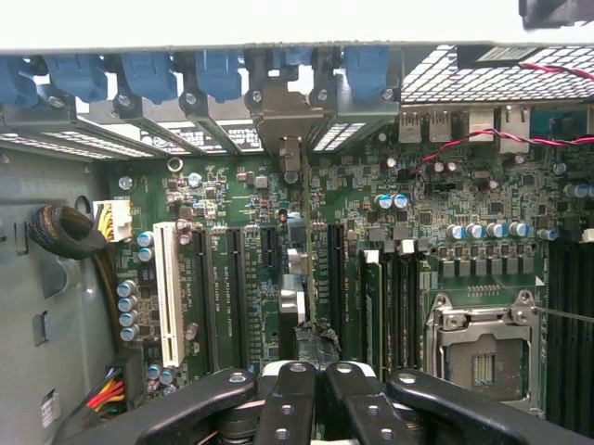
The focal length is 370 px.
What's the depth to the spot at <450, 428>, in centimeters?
Approximately 9.0 cm.
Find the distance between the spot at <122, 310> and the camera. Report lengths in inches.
Close to 8.6 in.
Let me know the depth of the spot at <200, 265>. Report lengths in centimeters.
It's roughly 22.3 cm from the lens.
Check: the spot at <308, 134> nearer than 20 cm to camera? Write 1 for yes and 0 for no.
1
